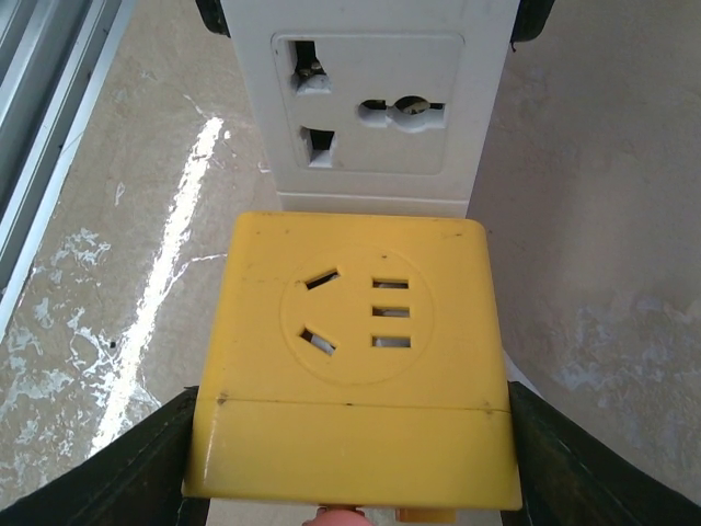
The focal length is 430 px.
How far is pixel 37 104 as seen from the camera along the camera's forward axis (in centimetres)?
23.3

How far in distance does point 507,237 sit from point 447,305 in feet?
0.477

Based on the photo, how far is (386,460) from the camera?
0.071 meters

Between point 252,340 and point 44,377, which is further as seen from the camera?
point 44,377

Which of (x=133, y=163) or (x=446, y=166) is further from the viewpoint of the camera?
(x=133, y=163)

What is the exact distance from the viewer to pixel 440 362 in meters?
0.080

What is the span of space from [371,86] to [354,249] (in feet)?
0.108

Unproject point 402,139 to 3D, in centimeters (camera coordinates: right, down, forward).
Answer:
(1.1, -2.6, 9.2)

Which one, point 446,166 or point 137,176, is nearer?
point 446,166

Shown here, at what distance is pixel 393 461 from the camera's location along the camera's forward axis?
2.81 inches

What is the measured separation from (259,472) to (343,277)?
39mm

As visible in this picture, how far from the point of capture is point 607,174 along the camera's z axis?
0.223 meters

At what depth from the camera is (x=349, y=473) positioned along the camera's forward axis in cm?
7.0

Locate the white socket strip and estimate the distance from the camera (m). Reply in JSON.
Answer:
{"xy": [367, 110], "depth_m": 0.090}

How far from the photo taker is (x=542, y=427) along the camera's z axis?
0.073m

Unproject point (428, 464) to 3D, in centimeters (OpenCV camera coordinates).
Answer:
(1.3, 3.4, 7.1)

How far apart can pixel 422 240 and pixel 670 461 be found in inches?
7.95

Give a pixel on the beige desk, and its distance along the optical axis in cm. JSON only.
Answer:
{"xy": [592, 219], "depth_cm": 21.9}

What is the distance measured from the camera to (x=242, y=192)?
216mm
